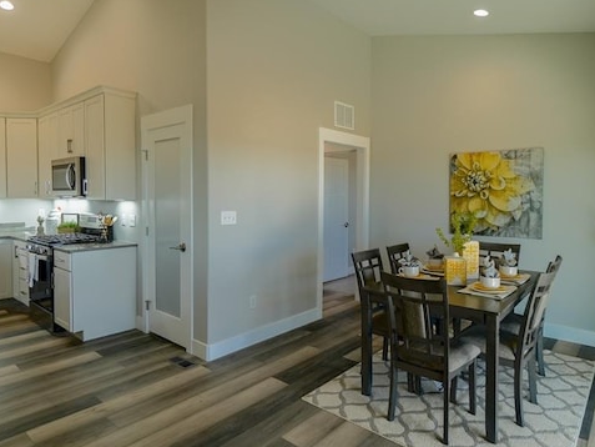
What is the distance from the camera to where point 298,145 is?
4339mm

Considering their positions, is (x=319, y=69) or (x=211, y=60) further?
(x=319, y=69)

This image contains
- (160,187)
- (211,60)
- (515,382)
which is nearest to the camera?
(515,382)

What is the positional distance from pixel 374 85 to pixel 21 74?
4.99 metres

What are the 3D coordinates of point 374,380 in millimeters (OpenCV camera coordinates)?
(614, 1235, 3230)

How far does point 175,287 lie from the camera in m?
4.01

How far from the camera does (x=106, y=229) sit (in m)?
4.62

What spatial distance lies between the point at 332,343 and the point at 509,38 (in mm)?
3645

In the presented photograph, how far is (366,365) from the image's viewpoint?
298cm

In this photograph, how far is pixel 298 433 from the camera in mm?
2553

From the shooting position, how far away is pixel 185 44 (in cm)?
367

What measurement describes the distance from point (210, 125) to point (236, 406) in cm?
222

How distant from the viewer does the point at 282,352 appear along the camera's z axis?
381cm

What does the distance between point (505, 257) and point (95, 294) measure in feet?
12.5

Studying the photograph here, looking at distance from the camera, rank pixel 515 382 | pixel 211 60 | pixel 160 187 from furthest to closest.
pixel 160 187, pixel 211 60, pixel 515 382

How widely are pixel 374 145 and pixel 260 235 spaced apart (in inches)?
84.1

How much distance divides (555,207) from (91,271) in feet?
15.2

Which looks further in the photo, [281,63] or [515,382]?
[281,63]

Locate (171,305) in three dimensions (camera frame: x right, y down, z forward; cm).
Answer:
(-123, 80, 407)

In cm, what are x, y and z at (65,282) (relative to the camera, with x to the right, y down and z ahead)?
(-225, 57, 409)

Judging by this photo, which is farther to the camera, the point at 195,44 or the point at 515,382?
the point at 195,44

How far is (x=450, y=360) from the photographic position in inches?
95.9

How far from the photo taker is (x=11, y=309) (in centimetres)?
530
